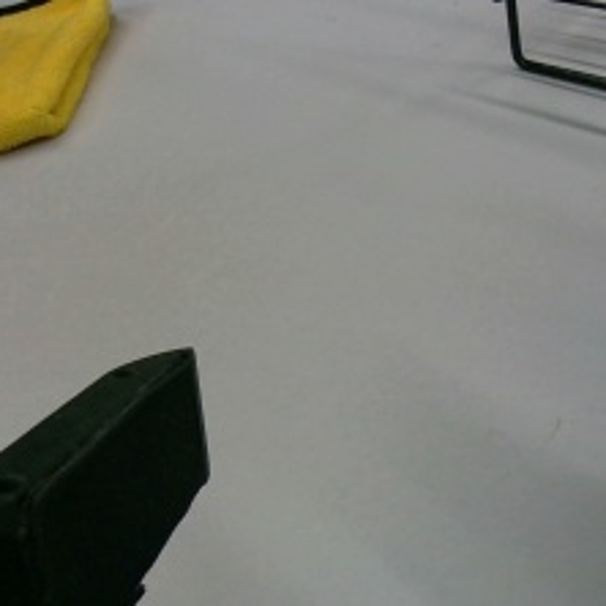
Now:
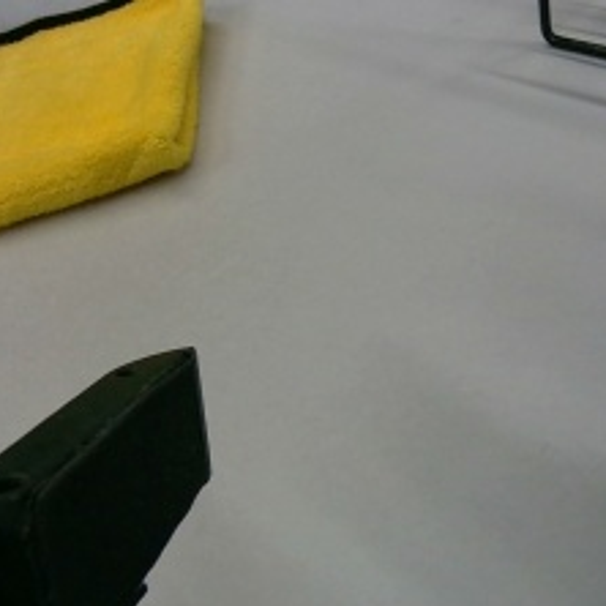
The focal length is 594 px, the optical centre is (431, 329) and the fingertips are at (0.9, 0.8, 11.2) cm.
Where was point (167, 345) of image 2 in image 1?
[164, 344]
